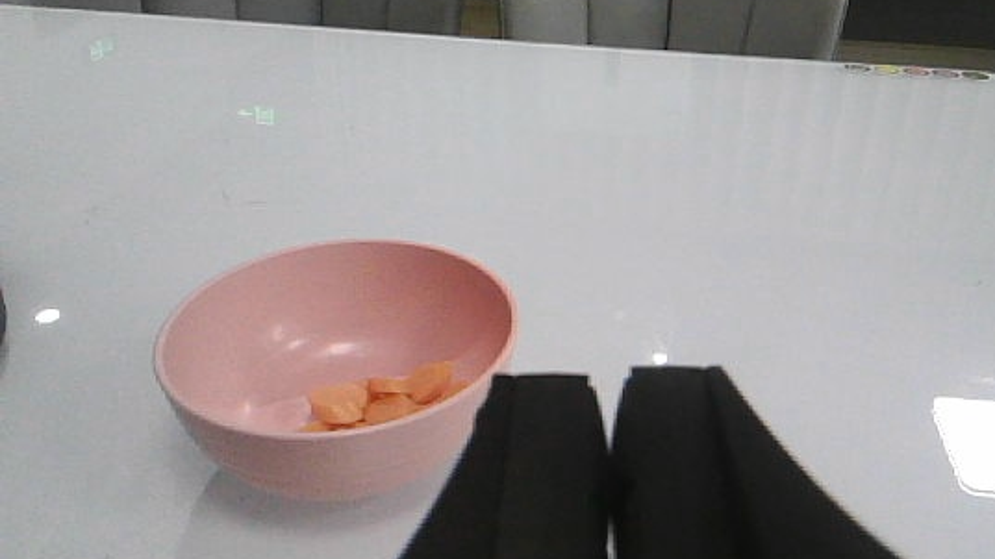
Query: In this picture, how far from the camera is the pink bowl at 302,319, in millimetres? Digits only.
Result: 411
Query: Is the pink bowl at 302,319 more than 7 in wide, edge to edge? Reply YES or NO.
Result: NO
